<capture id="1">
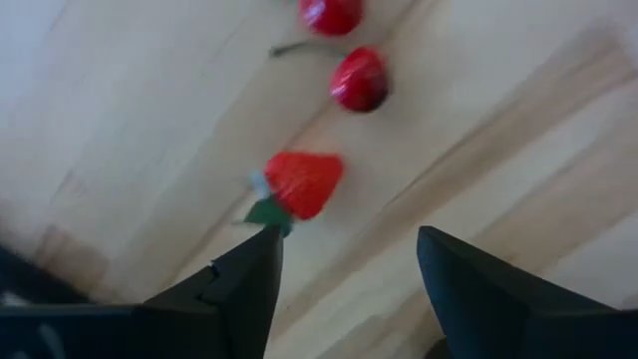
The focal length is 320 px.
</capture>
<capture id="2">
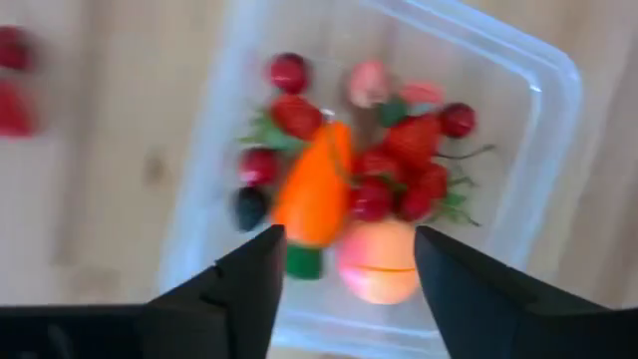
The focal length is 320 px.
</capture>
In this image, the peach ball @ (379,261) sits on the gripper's right.
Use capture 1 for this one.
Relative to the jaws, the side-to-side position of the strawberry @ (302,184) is 18 millimeters to the left.
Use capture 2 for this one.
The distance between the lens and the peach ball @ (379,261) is 172 millimeters.
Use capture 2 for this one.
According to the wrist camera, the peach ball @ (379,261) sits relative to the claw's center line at 43 millimeters down.
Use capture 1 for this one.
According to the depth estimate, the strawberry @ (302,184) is 129 millimeters from the camera.
